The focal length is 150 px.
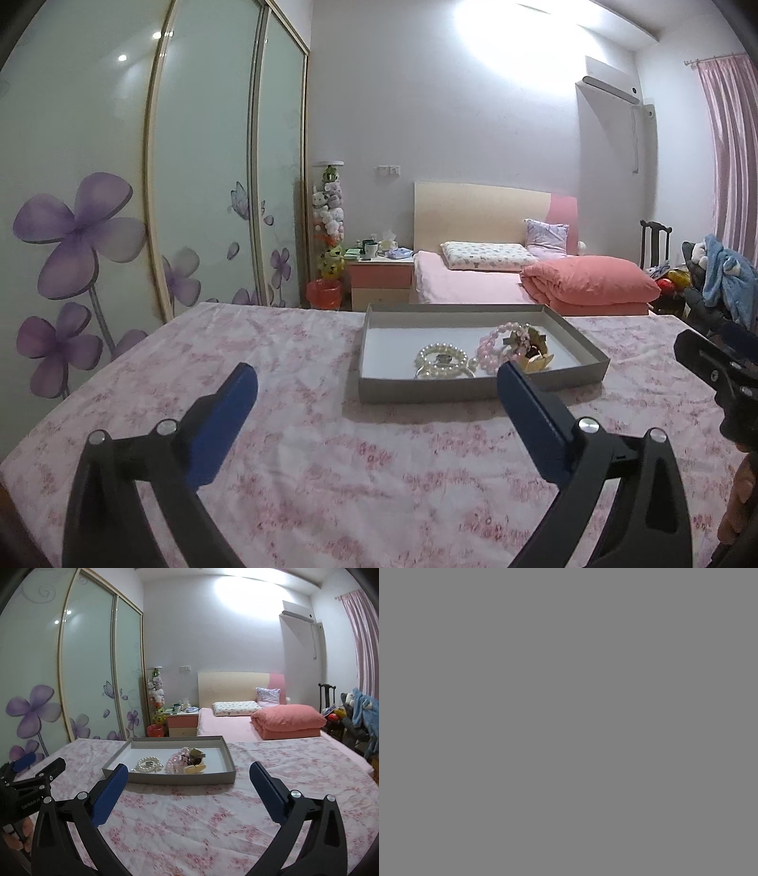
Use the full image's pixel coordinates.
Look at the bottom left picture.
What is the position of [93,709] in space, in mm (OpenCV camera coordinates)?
(-898, -115, 1158)

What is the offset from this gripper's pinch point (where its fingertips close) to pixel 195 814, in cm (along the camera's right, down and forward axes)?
(0.9, 12.8, 9.4)

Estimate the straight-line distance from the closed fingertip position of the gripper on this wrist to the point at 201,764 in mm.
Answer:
232

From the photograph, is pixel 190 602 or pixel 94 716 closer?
pixel 94 716

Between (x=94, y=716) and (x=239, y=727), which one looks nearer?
(x=94, y=716)

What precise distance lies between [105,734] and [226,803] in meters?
1.441

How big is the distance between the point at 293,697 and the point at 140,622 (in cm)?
294.2

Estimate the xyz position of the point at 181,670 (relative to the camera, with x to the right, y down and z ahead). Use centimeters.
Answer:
(-13.5, -81.1, 221.2)

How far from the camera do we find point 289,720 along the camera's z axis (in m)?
1.020

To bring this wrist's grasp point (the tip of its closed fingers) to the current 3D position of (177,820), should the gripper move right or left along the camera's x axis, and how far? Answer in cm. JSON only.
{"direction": "left", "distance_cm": 2.2}

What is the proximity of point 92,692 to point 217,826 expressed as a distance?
1414 mm

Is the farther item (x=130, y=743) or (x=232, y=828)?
(x=130, y=743)

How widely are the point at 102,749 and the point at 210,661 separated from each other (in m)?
2.057

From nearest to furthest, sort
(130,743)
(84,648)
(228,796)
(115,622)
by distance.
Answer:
(228,796) → (130,743) → (84,648) → (115,622)

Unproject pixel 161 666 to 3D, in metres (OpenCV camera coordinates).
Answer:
(-0.445, -0.893, 2.224)

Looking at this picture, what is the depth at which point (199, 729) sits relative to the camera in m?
1.518

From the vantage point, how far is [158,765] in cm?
36.8

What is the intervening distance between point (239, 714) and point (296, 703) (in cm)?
133.4

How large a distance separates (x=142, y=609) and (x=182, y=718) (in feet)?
6.737

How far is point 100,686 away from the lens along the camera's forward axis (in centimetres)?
124.4

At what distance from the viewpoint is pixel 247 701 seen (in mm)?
2156

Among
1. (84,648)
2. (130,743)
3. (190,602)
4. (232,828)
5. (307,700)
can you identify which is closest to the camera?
(232,828)

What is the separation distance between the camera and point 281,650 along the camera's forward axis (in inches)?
75.15

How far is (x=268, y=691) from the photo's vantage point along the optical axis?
6.500 ft

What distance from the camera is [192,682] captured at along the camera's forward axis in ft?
7.365

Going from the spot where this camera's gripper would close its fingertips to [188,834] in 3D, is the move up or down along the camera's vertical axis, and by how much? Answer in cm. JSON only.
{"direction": "down", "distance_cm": 14.1}

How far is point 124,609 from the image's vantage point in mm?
1426
